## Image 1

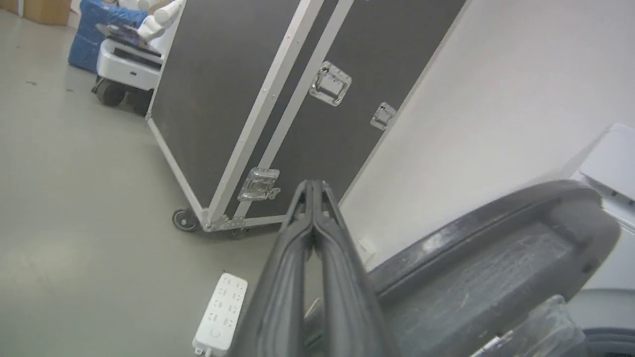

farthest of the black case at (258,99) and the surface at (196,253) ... The surface at (196,253).
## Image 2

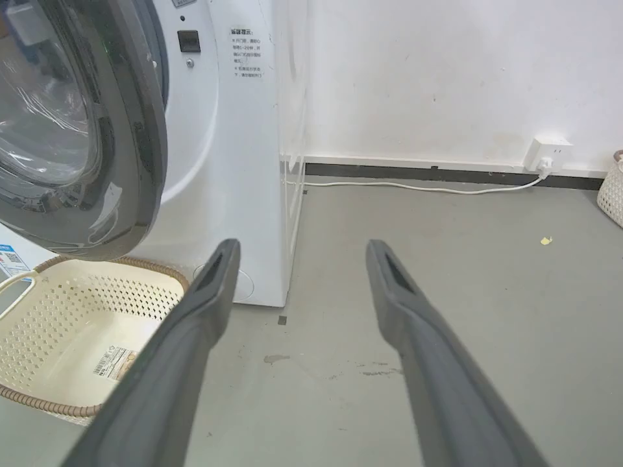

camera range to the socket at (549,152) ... 0.91 metres.
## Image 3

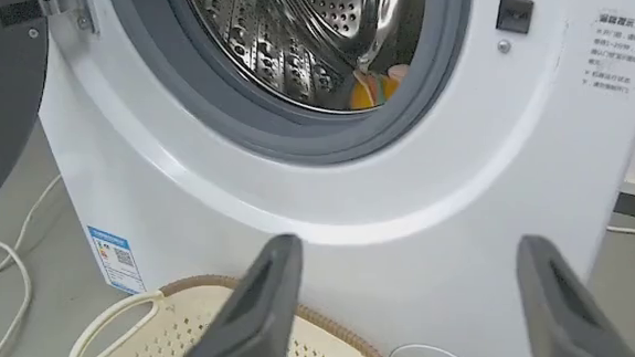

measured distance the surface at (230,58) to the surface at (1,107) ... 0.22 metres.
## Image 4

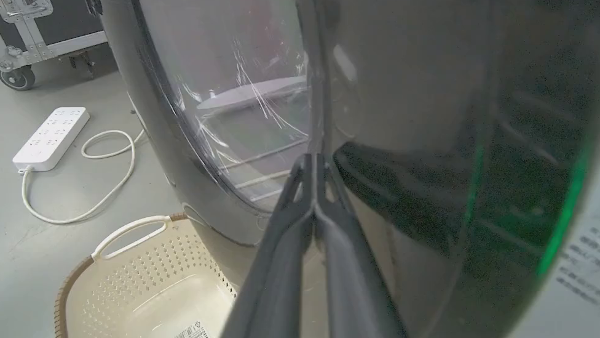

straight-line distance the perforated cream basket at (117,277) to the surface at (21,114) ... 0.79 metres.
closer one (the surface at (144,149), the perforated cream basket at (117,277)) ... The perforated cream basket at (117,277).
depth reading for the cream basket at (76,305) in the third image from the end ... 0.58 metres.
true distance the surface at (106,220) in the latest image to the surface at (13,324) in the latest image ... 0.23 metres.
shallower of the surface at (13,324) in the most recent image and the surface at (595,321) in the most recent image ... The surface at (595,321) in the most recent image.
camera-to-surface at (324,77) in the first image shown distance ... 0.76 metres.
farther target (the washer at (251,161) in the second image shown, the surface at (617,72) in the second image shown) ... The surface at (617,72) in the second image shown.
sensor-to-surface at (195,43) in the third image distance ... 0.59 metres.
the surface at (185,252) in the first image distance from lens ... 0.88 metres.
